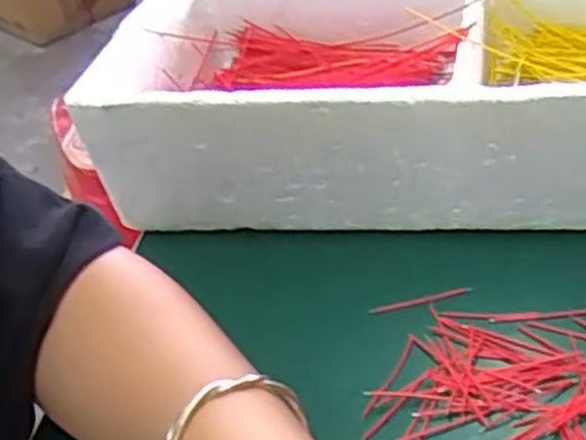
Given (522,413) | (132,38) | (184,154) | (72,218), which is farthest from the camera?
(132,38)

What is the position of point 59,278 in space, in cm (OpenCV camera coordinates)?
(-8.4, 2.3, 30.8)

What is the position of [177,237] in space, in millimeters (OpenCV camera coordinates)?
(-59, 10, 434)

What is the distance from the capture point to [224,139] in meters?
0.391

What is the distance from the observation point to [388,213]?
1.287 ft

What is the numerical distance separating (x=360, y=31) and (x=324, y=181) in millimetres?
141

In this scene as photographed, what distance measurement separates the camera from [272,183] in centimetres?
40.1

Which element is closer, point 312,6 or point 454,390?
point 454,390

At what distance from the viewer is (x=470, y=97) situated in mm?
338

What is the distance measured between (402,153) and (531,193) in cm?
6.5

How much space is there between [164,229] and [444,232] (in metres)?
0.150

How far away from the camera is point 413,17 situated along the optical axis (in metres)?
0.464

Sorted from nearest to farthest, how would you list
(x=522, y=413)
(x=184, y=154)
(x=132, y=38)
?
1. (x=522, y=413)
2. (x=184, y=154)
3. (x=132, y=38)

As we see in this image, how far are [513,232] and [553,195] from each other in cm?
3.1

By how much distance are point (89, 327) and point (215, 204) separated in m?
0.142

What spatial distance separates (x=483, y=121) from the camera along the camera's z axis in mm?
340

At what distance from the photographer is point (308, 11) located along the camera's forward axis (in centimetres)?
50.6

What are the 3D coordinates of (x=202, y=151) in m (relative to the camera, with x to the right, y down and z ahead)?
(-0.042, -0.032, 0.400)

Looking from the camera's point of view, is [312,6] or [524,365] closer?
[524,365]

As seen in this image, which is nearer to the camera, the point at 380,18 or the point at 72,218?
the point at 72,218

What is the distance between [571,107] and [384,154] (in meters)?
0.090

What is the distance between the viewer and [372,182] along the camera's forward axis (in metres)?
0.382

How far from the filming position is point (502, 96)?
0.334 m
